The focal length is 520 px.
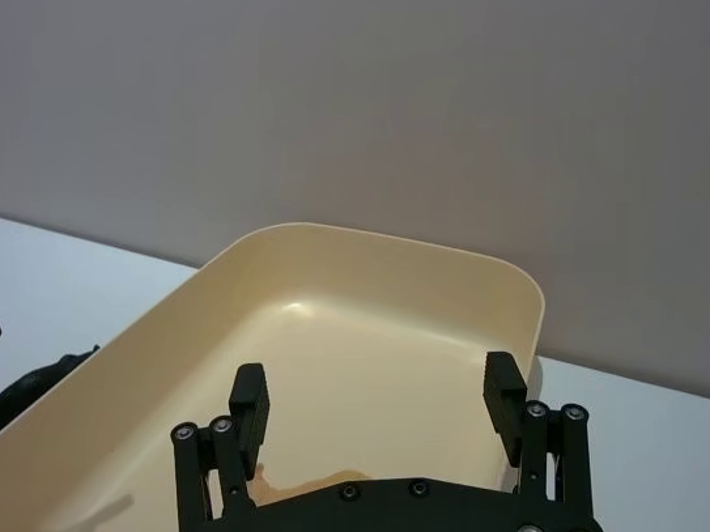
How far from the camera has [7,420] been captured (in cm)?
36.3

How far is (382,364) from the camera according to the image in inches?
16.15

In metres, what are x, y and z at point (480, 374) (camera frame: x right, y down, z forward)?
(0.097, 0.084, 0.394)

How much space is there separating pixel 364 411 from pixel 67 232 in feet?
1.517

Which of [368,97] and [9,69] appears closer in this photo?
[368,97]

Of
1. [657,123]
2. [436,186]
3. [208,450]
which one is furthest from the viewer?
[436,186]

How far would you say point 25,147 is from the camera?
22.20 inches

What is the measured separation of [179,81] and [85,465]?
0.297m

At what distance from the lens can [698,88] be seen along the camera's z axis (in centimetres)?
27.0

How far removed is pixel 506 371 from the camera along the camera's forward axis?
0.546ft

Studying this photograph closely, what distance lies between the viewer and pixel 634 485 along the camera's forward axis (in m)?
0.311

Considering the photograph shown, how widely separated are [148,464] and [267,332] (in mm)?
139

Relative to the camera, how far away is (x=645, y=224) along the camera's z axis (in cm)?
32.3

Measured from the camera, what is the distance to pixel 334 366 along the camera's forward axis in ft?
1.352

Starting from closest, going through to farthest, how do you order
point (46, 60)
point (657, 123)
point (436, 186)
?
point (657, 123) < point (436, 186) < point (46, 60)

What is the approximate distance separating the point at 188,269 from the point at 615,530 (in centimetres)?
44.8

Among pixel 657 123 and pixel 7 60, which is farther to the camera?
pixel 7 60

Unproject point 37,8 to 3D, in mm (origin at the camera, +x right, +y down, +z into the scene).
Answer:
(-273, -222, 443)

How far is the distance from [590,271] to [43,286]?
0.528 meters

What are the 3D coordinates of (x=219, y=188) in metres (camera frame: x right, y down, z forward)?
(-0.125, -0.071, 0.475)

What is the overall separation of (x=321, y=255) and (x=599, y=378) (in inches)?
9.41

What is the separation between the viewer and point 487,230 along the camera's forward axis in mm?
376
